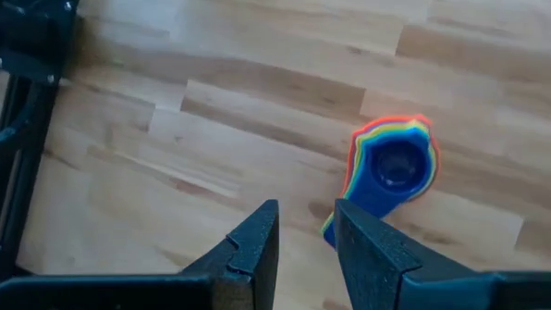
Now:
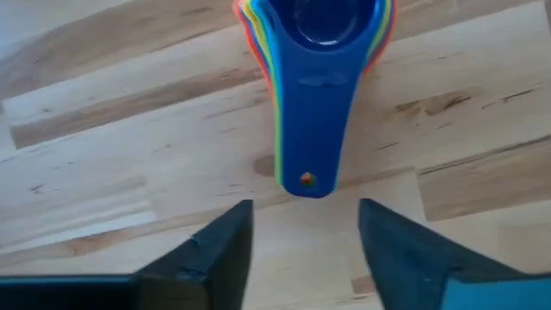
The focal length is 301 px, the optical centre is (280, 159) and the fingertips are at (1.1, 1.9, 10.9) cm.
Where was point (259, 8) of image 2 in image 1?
[364, 148]
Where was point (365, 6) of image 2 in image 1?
[414, 180]
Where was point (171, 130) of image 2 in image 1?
[274, 155]
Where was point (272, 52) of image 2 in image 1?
[358, 170]
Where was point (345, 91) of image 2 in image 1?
[385, 209]
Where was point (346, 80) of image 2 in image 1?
[387, 205]
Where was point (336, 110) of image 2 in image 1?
[374, 217]
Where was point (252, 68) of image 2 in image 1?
[341, 152]
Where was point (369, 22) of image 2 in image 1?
[411, 189]
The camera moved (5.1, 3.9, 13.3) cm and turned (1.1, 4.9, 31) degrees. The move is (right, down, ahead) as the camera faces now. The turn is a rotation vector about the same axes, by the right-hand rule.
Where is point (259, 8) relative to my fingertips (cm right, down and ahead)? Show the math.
Same point in image 1: (364, 148)
Lens distortion: small
Without the rotation = (364, 148) rotated by (-1.1, -4.9, -31) degrees = (322, 120)
Parallax in y = 120 - 8 = 112 px
Pixels from centre = 120 - 159 = -39 px
Depth = (focal length · move down - pixels from centre · move ahead) / parallax = (301 · 3.9 - (-39) · 13.3) / 112 = (1173.9 - (-518.7)) / 112 = 1692.6 / 112 = 15.1 cm
Right of the camera = (x - centre x) · depth / focal length = (259 - 280) · 15.1 / 301 = -1.1 cm
Down from the camera = (y - centre y) · depth / focal length = (8 - 159) · 15.1 / 301 = -7.6 cm
Offset = (right, down, depth) - fingertips = (-1.1, -7.6, 15.1) - (1.1, 1.9, 10.9) = (-2.2, -9.5, 4.2) cm
Between the fingers? no
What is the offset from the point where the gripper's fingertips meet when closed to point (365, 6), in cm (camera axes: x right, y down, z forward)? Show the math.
Same point in image 1: (414, 180)
Lens distortion: small
Without the rotation = (414, 180) rotated by (-1.1, -4.9, -31) degrees = (379, 122)
Parallax in y = 122 - 6 = 116 px
Pixels from centre = 122 - 159 = -37 px
Depth = (focal length · move down - pixels from centre · move ahead) / parallax = (301 · 3.9 - (-37) · 13.3) / 116 = (1173.9 - (-492.1)) / 116 = 1666 / 116 = 14.4 cm
Right of the camera = (x - centre x) · depth / focal length = (365 - 280) · 14.4 / 301 = 4.1 cm
Down from the camera = (y - centre y) · depth / focal length = (6 - 159) · 14.4 / 301 = -7.3 cm
Offset = (right, down, depth) - fingertips = (4.1, -7.3, 14.4) - (1.1, 1.9, 10.9) = (3.0, -9.2, 3.5) cm
Between the fingers? no
